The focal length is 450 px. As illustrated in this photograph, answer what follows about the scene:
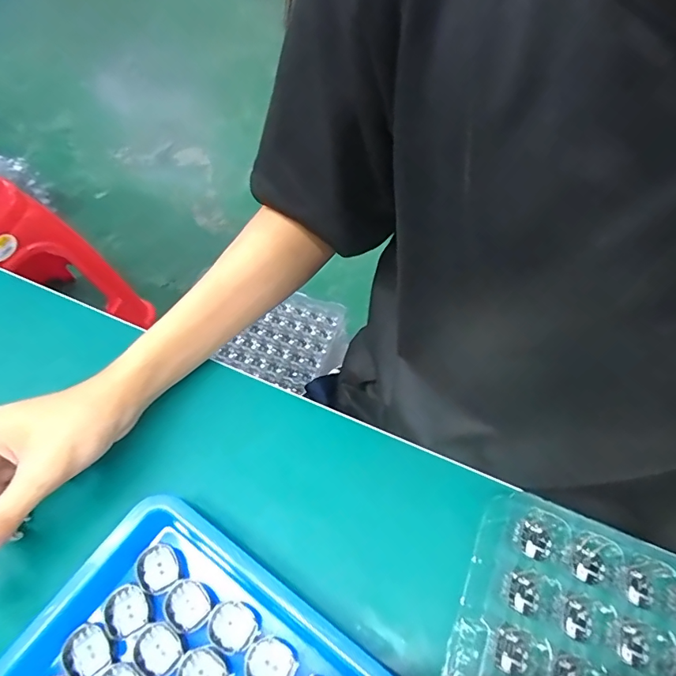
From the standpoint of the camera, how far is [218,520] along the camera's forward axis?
0.308 meters

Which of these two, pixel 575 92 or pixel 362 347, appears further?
pixel 362 347

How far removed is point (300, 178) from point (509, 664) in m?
0.327

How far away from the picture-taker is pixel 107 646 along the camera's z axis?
0.265 meters

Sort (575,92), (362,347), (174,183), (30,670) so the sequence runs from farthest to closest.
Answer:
(174,183) > (362,347) > (30,670) > (575,92)

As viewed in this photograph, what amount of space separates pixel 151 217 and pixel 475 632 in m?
1.392

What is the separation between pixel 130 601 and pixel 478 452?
0.837 ft

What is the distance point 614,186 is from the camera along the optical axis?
0.513 ft

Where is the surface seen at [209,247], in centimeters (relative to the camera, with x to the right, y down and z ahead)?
(-38.7, -27.3, 135.6)

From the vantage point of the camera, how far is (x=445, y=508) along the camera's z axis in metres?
0.312

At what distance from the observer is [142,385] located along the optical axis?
31.6 centimetres

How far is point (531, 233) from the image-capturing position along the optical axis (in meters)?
0.189

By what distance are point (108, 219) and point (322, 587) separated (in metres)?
1.349

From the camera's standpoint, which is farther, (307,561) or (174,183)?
(174,183)

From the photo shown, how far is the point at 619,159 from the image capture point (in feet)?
0.498

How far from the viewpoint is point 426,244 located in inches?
9.87

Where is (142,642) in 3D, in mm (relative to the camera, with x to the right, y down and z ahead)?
(-115, 180, 265)

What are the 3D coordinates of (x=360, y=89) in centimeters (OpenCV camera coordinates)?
(1.2, -13.5, 24.5)

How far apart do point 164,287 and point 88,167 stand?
23.28 inches

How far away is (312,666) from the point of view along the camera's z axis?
259mm

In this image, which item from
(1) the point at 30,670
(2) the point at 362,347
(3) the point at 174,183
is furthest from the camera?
(3) the point at 174,183

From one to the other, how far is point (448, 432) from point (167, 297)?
108.5 cm

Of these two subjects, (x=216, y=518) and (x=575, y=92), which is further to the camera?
(x=216, y=518)
